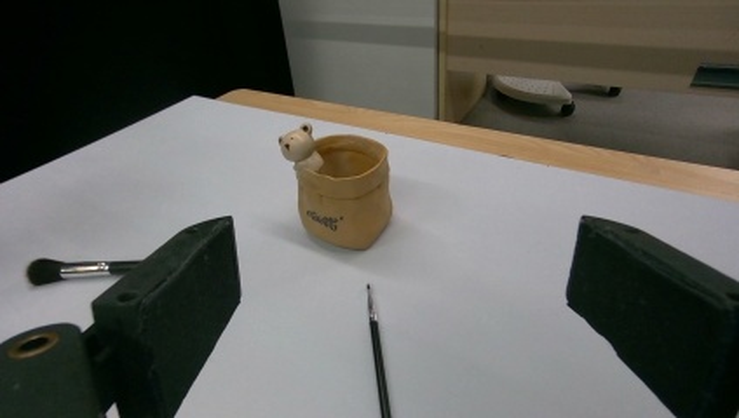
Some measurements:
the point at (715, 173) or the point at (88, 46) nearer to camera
point at (715, 173)
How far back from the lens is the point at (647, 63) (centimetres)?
116.8
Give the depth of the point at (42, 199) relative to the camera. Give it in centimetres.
44.6
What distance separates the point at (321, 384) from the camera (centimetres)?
23.9
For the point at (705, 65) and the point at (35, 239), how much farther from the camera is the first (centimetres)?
70.6
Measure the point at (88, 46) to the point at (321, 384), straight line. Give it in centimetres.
118.2
